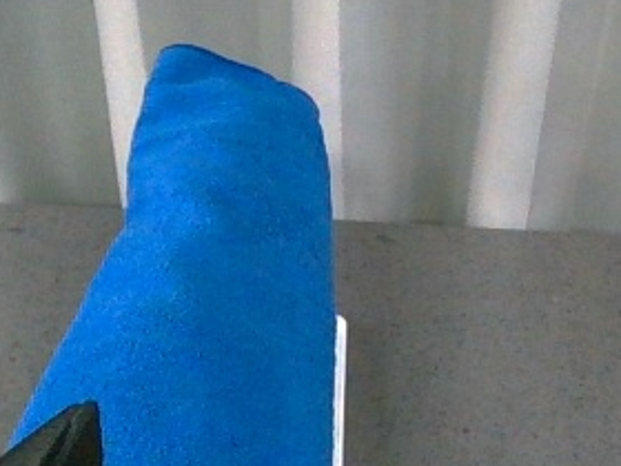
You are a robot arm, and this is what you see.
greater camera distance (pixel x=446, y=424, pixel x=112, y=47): Pixel x=112, y=47.
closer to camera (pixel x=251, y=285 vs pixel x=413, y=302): Pixel x=251, y=285.
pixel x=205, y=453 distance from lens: 10.8 inches.
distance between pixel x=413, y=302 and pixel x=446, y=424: 5.0 inches.
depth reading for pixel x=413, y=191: 27.9 inches.
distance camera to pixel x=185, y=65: 18.9 inches.
